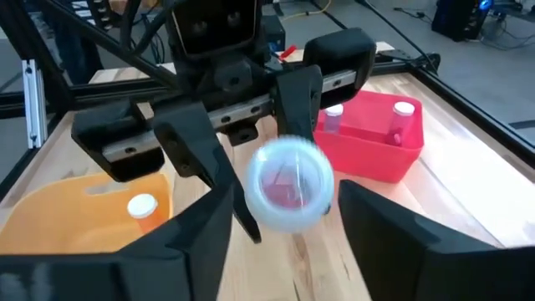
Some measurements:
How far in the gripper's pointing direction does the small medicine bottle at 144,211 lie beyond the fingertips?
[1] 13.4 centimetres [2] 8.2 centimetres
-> [1] 13.4 centimetres
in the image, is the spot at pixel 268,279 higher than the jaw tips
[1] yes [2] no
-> [2] no
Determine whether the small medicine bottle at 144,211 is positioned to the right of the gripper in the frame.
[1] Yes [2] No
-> [2] No
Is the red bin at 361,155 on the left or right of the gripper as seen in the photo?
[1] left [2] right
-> [2] right
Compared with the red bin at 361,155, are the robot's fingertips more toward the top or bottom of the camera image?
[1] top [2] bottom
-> [2] bottom
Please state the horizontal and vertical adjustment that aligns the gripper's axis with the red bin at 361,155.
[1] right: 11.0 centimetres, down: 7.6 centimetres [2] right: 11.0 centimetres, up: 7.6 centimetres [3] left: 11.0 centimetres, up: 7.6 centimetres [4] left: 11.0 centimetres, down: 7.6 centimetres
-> [1] right: 11.0 centimetres, down: 7.6 centimetres
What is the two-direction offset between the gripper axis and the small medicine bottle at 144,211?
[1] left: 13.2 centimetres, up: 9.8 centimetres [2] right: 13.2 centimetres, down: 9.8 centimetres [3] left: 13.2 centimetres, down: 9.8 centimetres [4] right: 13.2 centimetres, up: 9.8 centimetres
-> [3] left: 13.2 centimetres, down: 9.8 centimetres
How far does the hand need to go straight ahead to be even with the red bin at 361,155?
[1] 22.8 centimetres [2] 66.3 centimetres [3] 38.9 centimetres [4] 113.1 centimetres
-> [1] 22.8 centimetres
